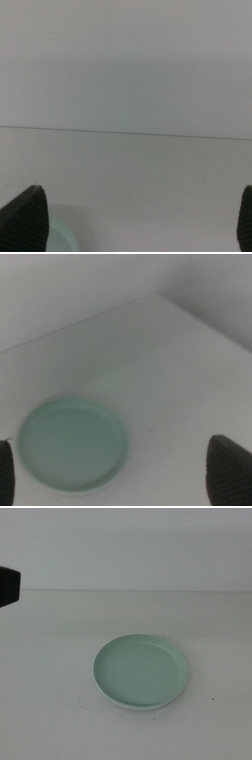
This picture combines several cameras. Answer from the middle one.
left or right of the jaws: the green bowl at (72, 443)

left

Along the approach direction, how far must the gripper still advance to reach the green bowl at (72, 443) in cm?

37.6

